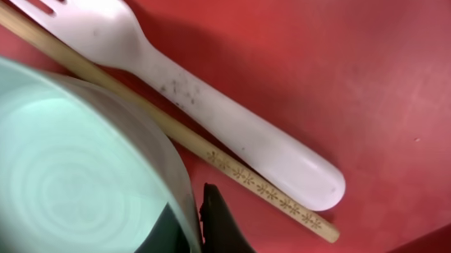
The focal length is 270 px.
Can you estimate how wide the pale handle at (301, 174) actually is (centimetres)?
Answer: approx. 1.6 centimetres
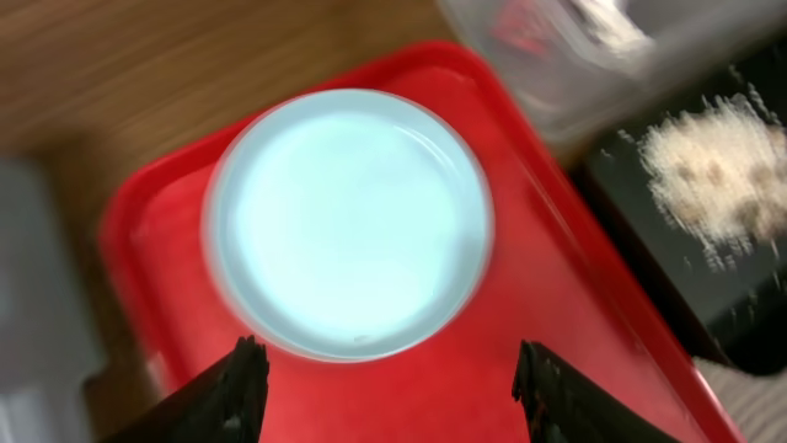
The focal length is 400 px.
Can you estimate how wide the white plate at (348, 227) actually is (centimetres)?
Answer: approx. 18.5 centimetres
